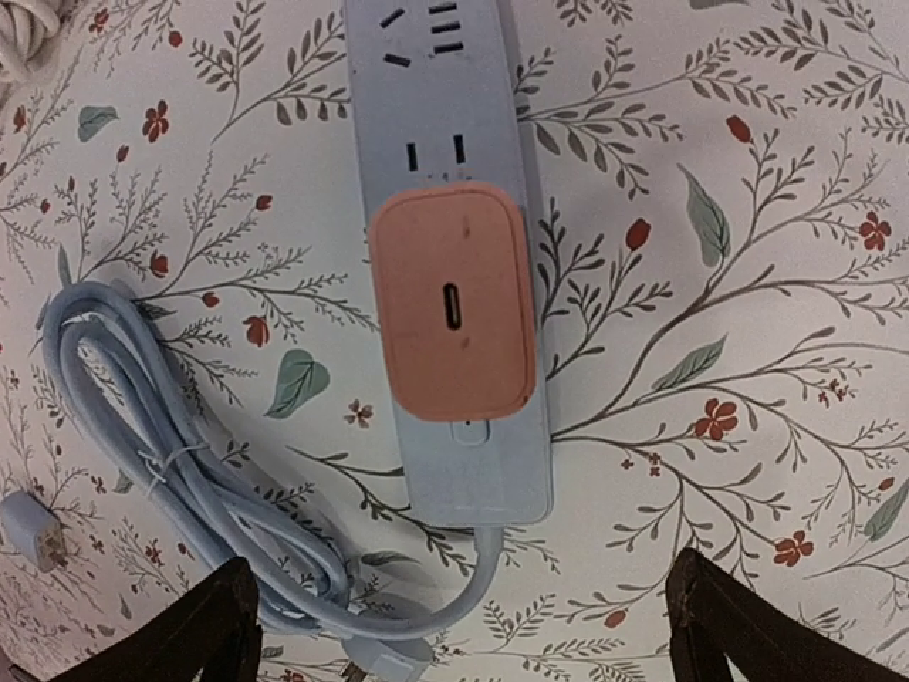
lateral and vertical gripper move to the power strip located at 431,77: Left 0.3 inches, up 4.0 inches
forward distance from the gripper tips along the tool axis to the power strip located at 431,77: 2.8 inches
